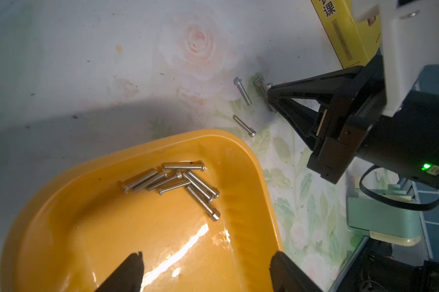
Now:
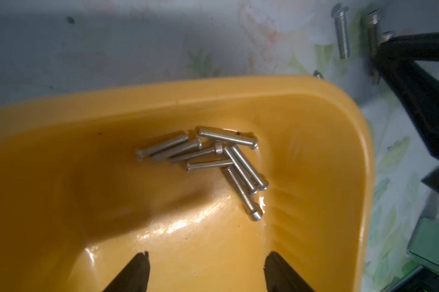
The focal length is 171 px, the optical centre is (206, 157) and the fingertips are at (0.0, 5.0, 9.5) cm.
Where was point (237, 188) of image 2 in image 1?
[197, 200]
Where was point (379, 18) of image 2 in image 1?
[262, 80]
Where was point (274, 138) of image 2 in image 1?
[213, 160]
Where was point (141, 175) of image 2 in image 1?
[128, 202]
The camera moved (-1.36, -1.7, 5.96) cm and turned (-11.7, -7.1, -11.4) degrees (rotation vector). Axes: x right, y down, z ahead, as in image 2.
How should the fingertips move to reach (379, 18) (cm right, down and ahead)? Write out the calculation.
Same point in image 1: (262, 80)
Lens distortion: small
With the camera's turn undone = (262, 80) rotated by (11.7, 7.1, 11.4) degrees = (316, 45)
Shift in x = 316 - 379 = -63 px
Pixels from centre = 316 - 206 = 110 px
Depth = (focal length * move right - pixels from centre * move ahead) / shift = (171 * (-1.36) - 110 * 5.96) / (-63) = (-232.56 - 655.6) / (-63) = -888.16 / (-63) = 14.1 cm
Right of the camera: about 14.3 cm
Down from the camera: about -10.7 cm
Offset = (right, down, depth) - fingertips = (14.3, -10.7, 14.1) - (0.0, 5.0, 9.5) = (14.3, -15.7, 4.6) cm
Would closing now pinch that exact spot? no
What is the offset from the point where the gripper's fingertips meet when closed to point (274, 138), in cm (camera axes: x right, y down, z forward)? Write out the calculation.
Same point in image 1: (213, 160)
Lens distortion: small
With the camera's turn undone = (213, 160) rotated by (11.7, 7.1, 11.4) degrees = (237, 128)
Shift in x = 237 - 274 = -37 px
Pixels from centre = 237 - 206 = 31 px
Depth = (focal length * move right - pixels from centre * move ahead) / shift = (171 * (-1.36) - 31 * 5.96) / (-37) = (-232.56 - 184.76) / (-37) = -417.32 / (-37) = 11.3 cm
Right of the camera = (x - centre x) * depth / focal length = (274 - 206) * 11.3 / 171 = 4.5 cm
Down from the camera = (y - centre y) * depth / focal length = (138 - 157) * 11.3 / 171 = -1.3 cm
Offset = (right, down, depth) - fingertips = (4.5, -1.3, 11.3) - (0.0, 5.0, 9.5) = (4.5, -6.3, 1.8) cm
Would closing now pinch that exact spot? no
